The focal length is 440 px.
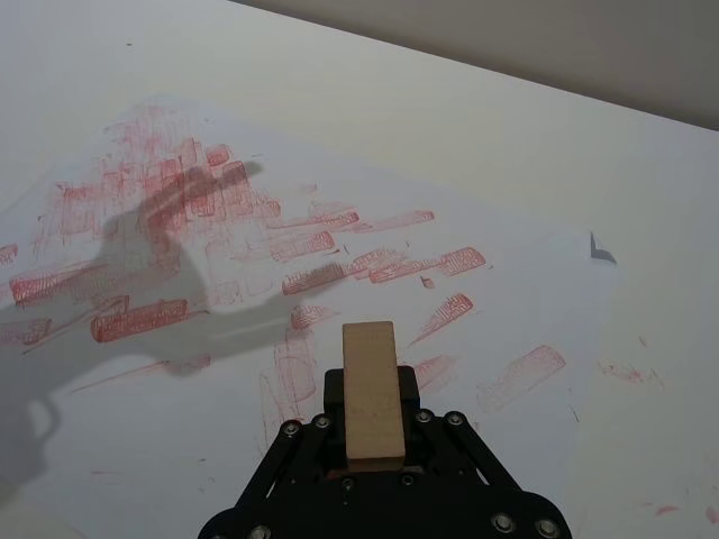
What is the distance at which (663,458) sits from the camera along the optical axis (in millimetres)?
159

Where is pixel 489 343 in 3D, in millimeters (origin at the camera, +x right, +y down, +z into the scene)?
(55, 31, 185)

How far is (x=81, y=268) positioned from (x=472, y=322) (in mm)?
187

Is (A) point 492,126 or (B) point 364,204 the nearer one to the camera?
(B) point 364,204

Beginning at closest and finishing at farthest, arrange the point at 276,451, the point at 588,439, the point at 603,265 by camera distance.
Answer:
the point at 276,451 < the point at 588,439 < the point at 603,265

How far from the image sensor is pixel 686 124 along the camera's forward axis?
0.273 meters

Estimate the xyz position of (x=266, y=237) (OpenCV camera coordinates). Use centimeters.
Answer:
(-4.6, -1.6, 22.1)

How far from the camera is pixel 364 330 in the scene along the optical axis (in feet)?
0.521

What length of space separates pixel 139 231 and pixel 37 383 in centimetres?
8.3

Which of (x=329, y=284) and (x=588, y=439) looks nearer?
(x=588, y=439)

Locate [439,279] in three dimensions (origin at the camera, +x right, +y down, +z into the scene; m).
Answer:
(0.037, 0.004, 0.203)

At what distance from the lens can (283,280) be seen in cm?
20.7

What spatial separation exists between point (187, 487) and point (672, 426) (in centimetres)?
18.0

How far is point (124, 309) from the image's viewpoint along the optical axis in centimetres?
20.0

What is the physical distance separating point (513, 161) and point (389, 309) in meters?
0.116

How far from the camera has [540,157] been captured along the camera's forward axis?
0.803 feet

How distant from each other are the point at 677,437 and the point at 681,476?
1.4cm

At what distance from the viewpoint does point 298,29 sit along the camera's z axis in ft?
1.067

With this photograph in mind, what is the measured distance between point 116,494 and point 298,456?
75mm

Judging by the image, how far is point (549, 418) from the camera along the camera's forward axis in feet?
0.549

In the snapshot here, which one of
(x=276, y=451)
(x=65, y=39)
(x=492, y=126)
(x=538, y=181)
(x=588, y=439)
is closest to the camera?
(x=276, y=451)

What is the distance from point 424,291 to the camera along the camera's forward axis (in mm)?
200

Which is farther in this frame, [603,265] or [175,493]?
[603,265]
